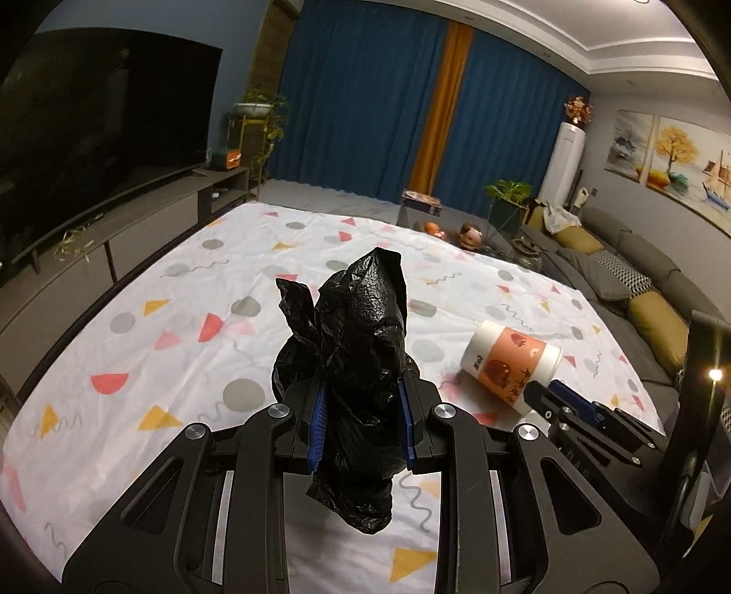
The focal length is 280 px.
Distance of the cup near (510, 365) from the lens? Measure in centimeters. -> 19.7
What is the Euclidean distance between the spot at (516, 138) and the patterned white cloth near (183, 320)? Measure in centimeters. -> 348.0
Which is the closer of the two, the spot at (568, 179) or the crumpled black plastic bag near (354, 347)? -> crumpled black plastic bag near (354, 347)
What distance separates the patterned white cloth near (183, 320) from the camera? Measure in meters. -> 0.222
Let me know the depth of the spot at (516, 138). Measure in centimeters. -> 248.7
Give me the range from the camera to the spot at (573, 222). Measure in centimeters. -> 200.2
